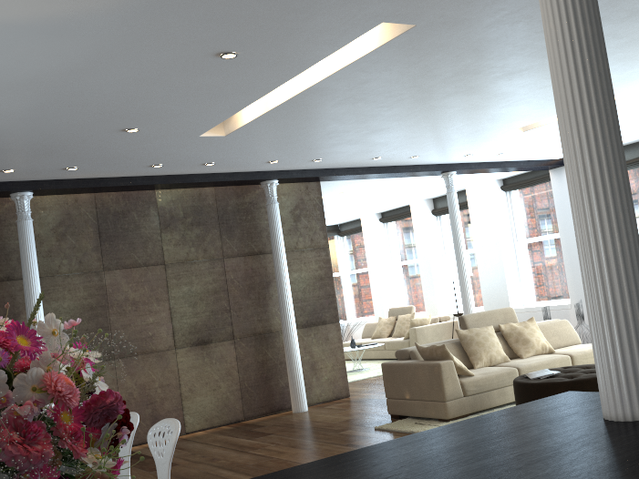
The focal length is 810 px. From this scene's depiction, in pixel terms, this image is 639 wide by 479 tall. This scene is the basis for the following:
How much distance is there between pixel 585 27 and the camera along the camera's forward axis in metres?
2.18

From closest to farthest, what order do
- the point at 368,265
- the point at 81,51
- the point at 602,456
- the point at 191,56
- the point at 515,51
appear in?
the point at 602,456, the point at 81,51, the point at 191,56, the point at 515,51, the point at 368,265

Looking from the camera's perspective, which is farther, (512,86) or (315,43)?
(512,86)

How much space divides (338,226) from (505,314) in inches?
408

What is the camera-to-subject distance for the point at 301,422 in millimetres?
9175

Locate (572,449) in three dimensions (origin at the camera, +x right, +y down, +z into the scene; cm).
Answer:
(60, 50, 190)

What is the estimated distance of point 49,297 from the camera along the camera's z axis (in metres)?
8.96

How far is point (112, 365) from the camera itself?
9.20 metres

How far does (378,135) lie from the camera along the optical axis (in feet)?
28.4

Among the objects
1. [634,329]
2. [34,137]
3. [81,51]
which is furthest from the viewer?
[34,137]

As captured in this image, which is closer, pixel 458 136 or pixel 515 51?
pixel 515 51

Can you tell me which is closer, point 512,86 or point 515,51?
point 515,51

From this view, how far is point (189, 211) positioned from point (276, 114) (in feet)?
10.4

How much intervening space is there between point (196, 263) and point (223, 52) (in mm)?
4998

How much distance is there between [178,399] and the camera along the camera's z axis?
9.53 m

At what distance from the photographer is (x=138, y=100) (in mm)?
6039

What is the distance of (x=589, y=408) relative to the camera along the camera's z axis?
2380 mm

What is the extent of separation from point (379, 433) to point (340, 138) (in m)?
3.06

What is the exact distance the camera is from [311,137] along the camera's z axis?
325 inches

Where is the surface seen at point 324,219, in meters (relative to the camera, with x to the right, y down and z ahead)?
(0.06, -0.28, 10.85)

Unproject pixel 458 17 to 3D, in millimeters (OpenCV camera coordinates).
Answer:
(876, -1404, 5060)

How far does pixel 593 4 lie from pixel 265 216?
8340mm

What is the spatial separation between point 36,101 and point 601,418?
469cm
